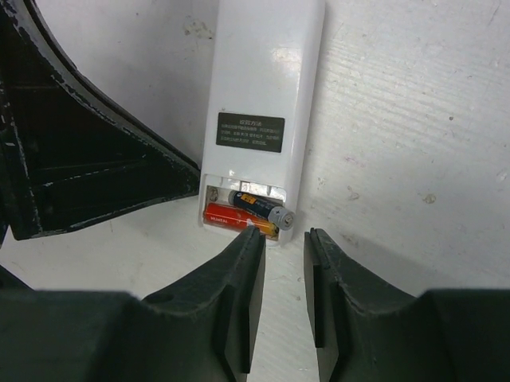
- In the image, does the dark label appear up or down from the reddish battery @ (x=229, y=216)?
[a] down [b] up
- b
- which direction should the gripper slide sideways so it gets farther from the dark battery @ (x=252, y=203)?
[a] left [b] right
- b
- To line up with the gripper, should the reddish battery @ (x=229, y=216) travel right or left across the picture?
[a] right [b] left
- a
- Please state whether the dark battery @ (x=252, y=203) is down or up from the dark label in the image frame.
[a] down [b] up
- a
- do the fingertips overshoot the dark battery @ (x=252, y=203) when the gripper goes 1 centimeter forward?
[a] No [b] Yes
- a
